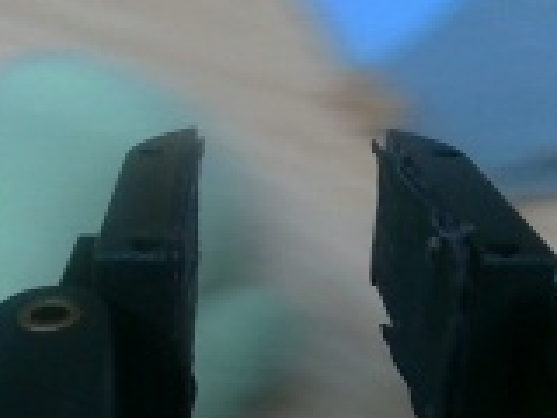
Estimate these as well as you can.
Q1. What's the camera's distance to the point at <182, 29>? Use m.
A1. 0.196 m

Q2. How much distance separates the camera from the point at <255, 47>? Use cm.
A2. 19.6 cm

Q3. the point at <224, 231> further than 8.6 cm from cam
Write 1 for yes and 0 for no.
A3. 1

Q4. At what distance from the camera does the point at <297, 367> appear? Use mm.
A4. 155 mm

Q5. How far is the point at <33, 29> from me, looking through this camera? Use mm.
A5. 192 mm

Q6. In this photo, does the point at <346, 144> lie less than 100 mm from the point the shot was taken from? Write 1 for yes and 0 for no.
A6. 0

